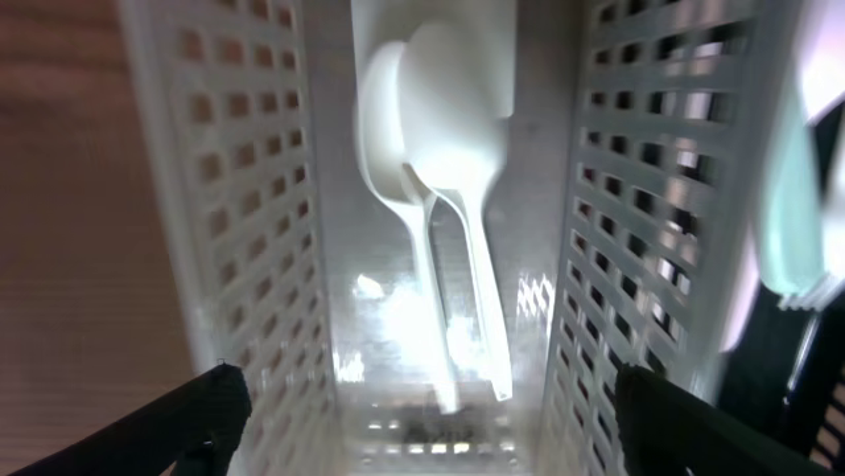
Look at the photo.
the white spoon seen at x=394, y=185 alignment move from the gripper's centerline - left 1.2 cm; up 1.3 cm
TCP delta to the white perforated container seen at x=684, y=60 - right 6.6 cm; up 6.5 cm; forward 4.5 cm
